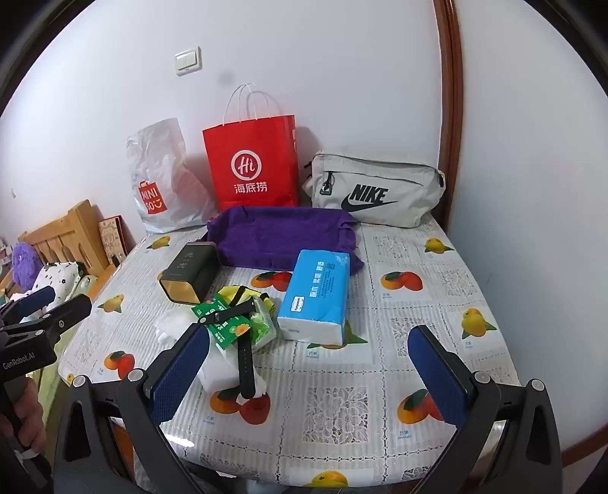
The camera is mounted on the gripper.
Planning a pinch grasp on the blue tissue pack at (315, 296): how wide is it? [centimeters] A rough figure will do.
Approximately 9 centimeters.
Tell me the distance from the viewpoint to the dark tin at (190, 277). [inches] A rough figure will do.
About 15 inches.
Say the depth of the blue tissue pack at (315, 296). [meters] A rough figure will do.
It's 0.33 meters away.
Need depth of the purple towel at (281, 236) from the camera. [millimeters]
Maybe 561 millimeters.
